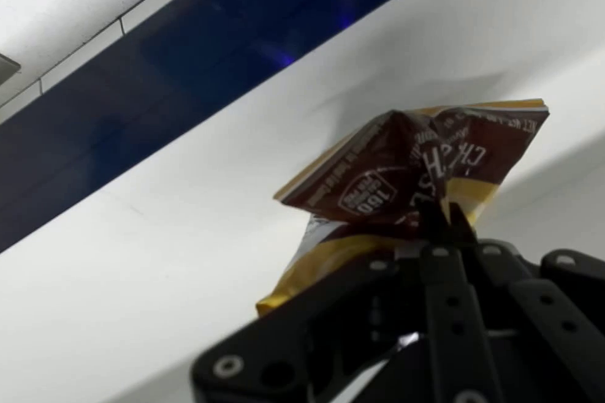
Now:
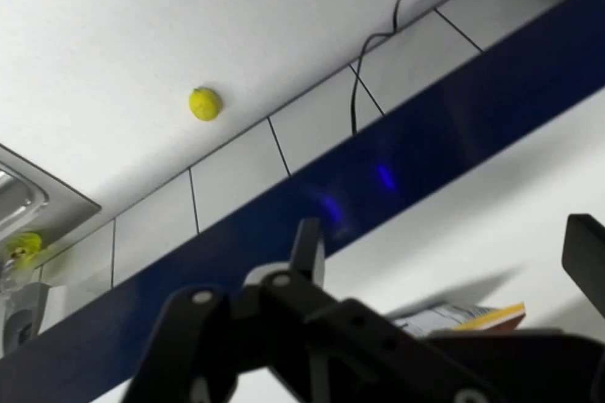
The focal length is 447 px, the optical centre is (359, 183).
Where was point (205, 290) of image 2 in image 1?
on the gripper
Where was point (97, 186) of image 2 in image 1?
[8, 38]
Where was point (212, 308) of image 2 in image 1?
on the gripper
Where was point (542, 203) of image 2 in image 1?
[551, 25]
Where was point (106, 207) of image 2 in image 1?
[26, 66]
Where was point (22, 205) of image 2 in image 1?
out of view
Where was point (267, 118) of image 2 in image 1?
out of view
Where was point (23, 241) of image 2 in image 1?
out of view
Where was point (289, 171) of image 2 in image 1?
hidden
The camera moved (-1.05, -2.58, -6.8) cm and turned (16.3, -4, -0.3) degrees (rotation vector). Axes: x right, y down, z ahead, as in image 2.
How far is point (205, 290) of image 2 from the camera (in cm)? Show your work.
In image 1: it moves with the camera, so can't triangulate
Estimated depth ≈ 10.9 cm
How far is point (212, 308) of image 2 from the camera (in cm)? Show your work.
In image 1: it moves with the camera, so can't triangulate
Estimated depth ≈ 10.2 cm
